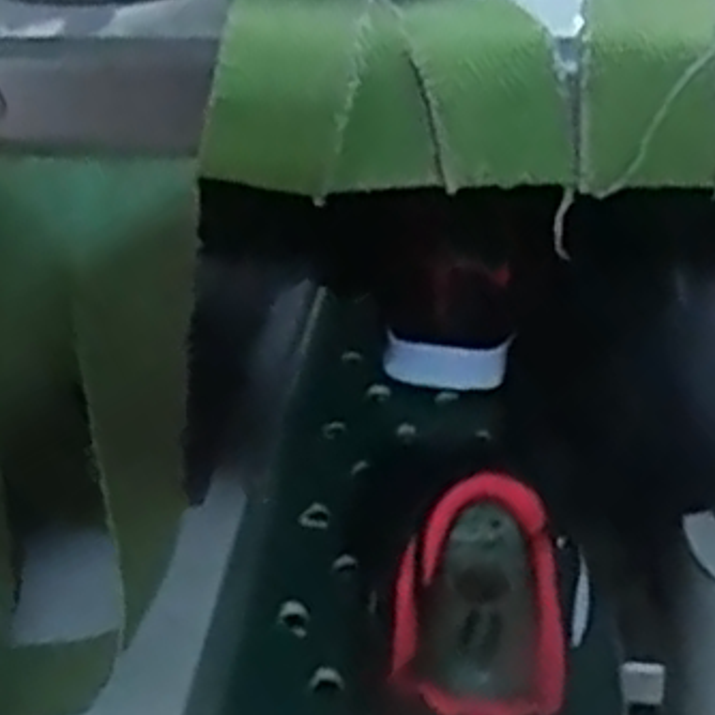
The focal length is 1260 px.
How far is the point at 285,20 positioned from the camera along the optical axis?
326 millimetres

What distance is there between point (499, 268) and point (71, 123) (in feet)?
1.03

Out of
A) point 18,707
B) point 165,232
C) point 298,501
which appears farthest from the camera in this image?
point 298,501

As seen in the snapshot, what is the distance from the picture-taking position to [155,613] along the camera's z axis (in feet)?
1.44

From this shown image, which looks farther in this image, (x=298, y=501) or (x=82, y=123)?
(x=298, y=501)

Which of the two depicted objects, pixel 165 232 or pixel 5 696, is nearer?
pixel 165 232

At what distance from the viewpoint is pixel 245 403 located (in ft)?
1.86

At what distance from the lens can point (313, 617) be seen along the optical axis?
0.52 m

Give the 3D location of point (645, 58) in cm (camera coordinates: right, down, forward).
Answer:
(7.2, -7.5, 32.2)

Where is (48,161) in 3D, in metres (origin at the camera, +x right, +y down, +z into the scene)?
(-0.091, -0.057, 0.362)

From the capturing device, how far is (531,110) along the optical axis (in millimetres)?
329

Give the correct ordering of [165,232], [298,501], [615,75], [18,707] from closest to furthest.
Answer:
1. [615,75]
2. [165,232]
3. [18,707]
4. [298,501]

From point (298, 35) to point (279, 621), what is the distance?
26.5 cm

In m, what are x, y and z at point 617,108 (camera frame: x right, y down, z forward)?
(0.066, -0.064, 0.326)

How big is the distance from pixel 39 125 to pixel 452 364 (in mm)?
327

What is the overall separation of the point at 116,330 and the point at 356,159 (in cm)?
8.9

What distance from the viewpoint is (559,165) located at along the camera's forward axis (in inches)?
13.28

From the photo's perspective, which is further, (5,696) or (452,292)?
(452,292)

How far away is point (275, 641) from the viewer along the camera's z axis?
50.3cm

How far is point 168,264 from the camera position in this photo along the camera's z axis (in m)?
0.36

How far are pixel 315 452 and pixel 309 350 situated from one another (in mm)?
59

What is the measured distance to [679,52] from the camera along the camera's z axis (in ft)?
1.06

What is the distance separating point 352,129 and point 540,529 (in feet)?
0.56
